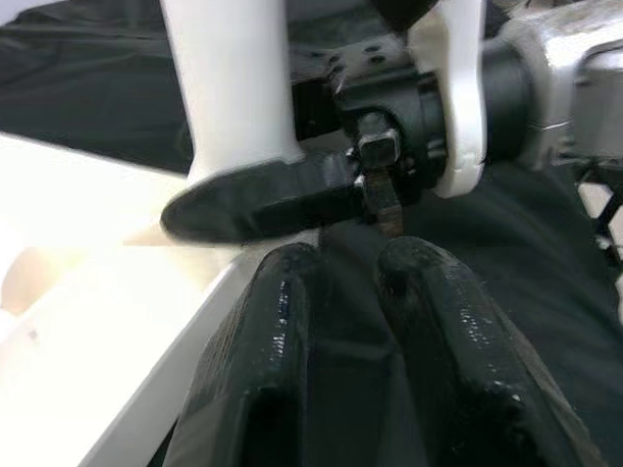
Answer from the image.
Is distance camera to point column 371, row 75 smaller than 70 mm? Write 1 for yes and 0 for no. 0
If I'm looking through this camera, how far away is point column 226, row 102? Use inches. 5.5 in, roughly.
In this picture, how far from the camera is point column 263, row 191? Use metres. Roughly 0.129 m.
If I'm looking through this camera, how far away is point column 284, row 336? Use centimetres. Roughly 6.4 cm from the viewpoint.
